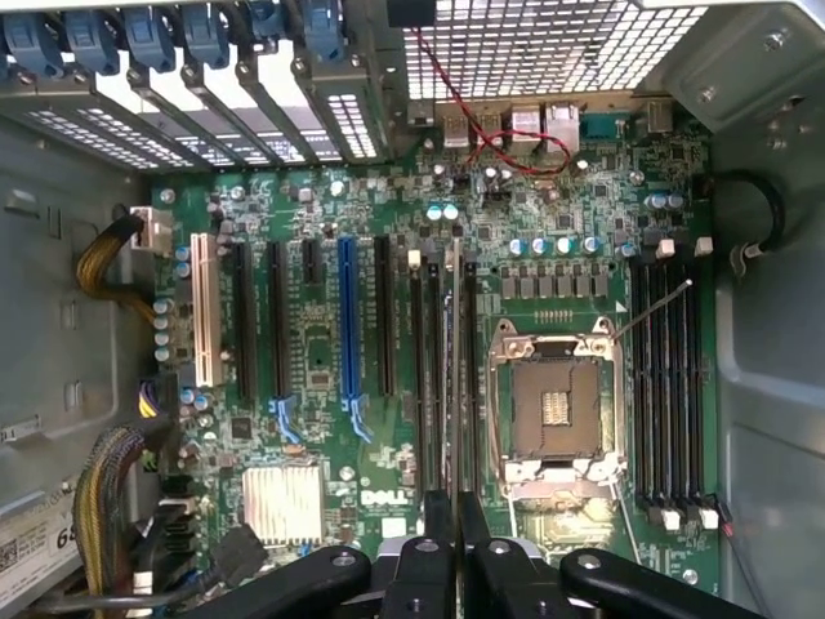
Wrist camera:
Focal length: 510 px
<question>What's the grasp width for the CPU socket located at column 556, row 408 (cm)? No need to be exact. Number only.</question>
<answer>8</answer>
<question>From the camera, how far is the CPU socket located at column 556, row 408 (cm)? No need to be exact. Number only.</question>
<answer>29</answer>
